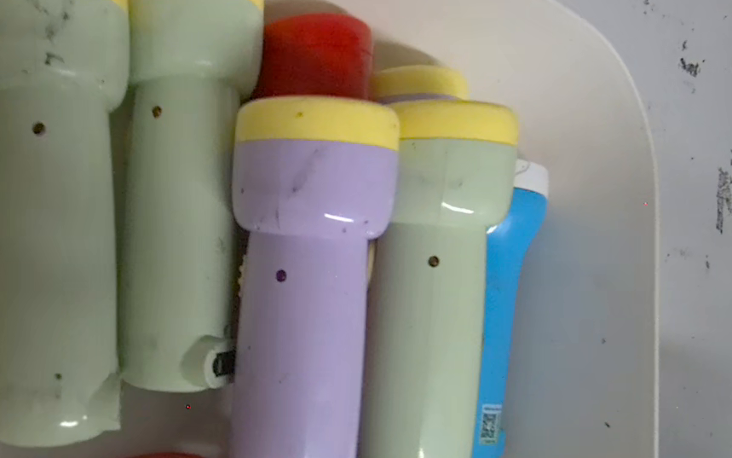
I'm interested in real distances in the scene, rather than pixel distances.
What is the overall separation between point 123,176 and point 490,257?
0.450 ft

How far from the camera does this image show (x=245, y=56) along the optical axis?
0.175 metres

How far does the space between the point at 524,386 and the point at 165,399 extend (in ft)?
0.474

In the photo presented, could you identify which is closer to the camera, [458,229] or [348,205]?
[348,205]

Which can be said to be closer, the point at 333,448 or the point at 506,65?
the point at 333,448

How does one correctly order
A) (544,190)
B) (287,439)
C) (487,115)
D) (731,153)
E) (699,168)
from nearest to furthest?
(287,439), (487,115), (544,190), (699,168), (731,153)

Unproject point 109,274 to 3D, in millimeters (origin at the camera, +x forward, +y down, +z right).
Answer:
(147, 11, -70)

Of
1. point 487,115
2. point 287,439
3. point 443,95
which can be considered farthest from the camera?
point 443,95

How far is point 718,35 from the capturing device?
534 mm

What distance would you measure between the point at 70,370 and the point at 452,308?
115 mm

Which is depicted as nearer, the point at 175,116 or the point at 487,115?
the point at 175,116

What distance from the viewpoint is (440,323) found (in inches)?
7.46

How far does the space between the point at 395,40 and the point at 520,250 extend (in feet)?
0.301

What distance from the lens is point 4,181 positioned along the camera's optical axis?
0.126 meters

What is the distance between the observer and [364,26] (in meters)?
0.197

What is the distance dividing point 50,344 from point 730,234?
1.662ft

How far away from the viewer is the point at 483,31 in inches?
8.59

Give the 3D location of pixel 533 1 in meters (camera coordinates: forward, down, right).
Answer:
(0.216, -0.068, 0.049)

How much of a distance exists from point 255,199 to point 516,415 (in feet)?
0.499

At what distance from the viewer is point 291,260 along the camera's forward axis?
6.15 inches

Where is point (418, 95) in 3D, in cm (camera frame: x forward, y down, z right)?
(21.9, -4.3, 1.5)

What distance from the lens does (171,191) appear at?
0.159 meters

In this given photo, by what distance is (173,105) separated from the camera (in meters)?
0.161
